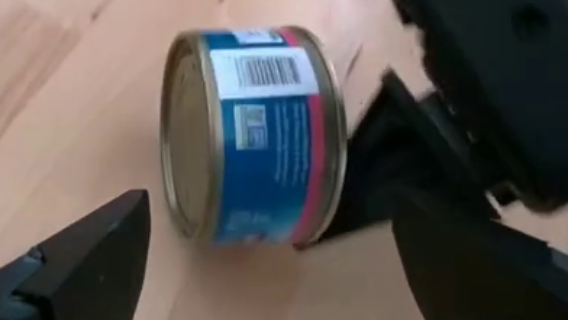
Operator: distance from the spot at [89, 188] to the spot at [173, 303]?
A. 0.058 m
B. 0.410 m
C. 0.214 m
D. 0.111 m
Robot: A
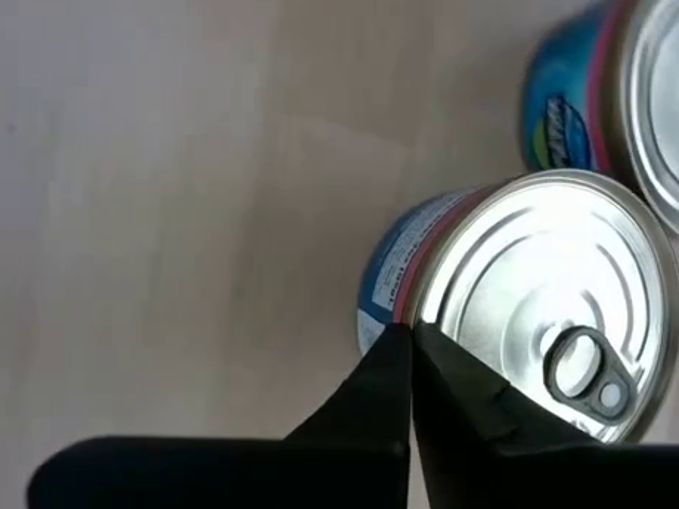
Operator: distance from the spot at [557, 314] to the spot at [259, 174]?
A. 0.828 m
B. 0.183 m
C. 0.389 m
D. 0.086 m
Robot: D
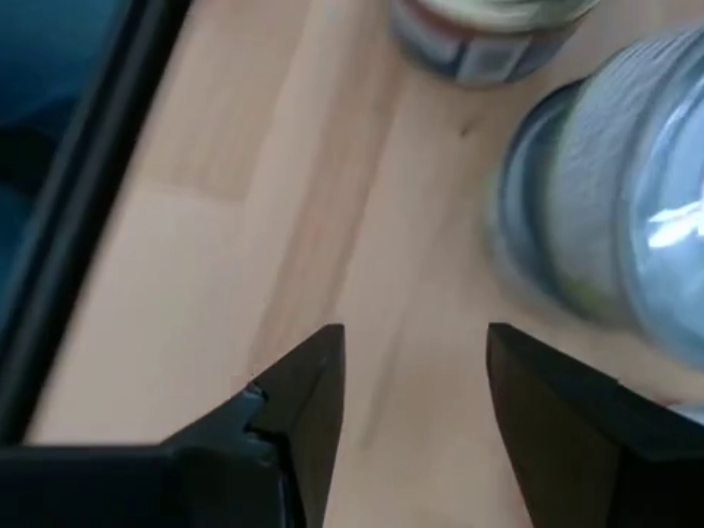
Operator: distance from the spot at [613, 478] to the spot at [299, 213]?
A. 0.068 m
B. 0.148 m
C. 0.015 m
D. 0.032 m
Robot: B
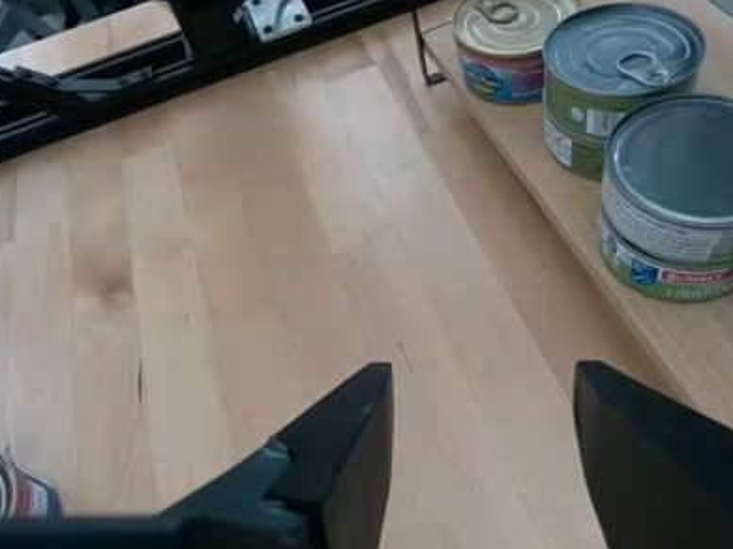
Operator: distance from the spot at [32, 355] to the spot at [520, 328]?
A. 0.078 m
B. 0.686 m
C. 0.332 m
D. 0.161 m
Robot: C
